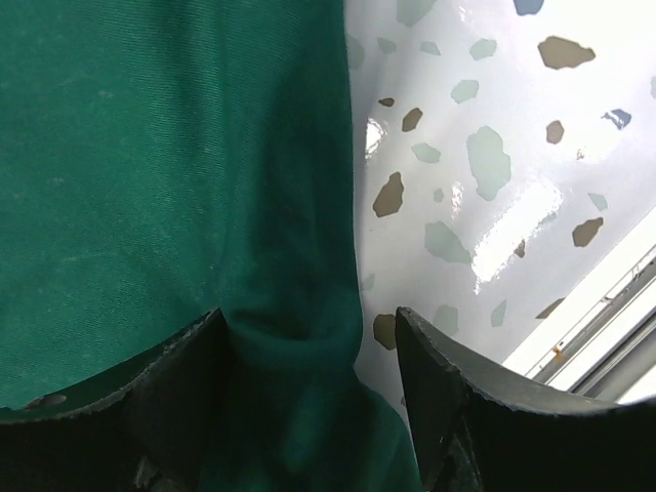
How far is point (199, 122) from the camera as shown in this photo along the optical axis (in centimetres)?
15.9

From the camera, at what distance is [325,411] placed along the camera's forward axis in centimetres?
15.3

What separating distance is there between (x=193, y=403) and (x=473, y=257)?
4.52 inches

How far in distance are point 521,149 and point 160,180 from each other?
0.146 metres

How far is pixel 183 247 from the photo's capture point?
0.564 ft

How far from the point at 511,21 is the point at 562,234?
0.083m

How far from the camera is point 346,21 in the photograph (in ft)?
0.524

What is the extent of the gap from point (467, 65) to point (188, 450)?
16.1 centimetres

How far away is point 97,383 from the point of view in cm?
8.2

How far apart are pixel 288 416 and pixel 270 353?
1.07 inches

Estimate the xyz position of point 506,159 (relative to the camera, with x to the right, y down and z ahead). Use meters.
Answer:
(0.067, -0.035, 0.154)

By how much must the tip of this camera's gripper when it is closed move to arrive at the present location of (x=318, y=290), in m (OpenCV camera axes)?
(0.002, -0.008, 0.008)

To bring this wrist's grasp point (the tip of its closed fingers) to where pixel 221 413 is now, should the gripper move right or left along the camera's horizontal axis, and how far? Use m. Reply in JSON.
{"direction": "left", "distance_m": 0.033}

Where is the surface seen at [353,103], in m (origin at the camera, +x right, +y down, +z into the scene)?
(0.008, -0.060, 0.163)

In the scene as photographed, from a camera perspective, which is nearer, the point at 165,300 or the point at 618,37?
the point at 618,37

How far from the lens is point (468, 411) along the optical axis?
0.248 ft

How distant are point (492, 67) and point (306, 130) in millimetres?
75

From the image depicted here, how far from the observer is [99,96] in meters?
0.165

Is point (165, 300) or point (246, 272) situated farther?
point (165, 300)

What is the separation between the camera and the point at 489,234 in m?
0.159

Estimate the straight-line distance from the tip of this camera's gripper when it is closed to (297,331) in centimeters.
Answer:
0.8

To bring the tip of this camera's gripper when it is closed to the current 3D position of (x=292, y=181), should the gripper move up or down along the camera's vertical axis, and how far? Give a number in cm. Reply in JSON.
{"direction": "up", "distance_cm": 4.9}

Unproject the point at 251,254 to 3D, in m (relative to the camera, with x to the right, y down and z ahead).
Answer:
(-0.029, 0.002, 0.140)

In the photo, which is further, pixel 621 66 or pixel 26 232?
pixel 26 232

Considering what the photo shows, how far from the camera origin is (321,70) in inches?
5.69
